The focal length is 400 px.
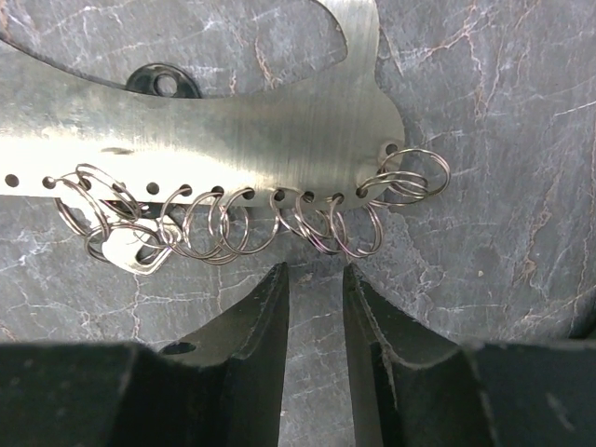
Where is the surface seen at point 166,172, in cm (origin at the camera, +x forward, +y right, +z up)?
(13.0, -4.2, 1.6)

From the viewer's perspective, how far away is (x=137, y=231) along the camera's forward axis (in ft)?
0.448

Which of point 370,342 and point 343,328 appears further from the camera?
point 343,328

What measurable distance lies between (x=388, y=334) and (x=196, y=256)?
0.278ft

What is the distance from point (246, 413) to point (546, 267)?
157mm

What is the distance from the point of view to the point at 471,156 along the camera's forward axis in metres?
0.144

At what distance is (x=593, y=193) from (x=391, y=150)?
0.298 ft

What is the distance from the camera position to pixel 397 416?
5.5 cm

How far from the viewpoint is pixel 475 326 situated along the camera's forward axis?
0.582ft

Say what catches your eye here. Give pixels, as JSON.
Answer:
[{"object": "keyring", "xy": [206, 226]}]

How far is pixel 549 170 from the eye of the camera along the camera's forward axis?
15.0 centimetres

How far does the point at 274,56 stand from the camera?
123mm

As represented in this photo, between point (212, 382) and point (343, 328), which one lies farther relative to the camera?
point (343, 328)

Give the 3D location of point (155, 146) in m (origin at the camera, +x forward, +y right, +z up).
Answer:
(0.127, -0.044, 0.024)

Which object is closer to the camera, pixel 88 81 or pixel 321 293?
pixel 88 81

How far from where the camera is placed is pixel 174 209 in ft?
0.449

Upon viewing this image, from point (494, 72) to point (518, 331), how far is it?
119 millimetres

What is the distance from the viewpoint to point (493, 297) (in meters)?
0.172
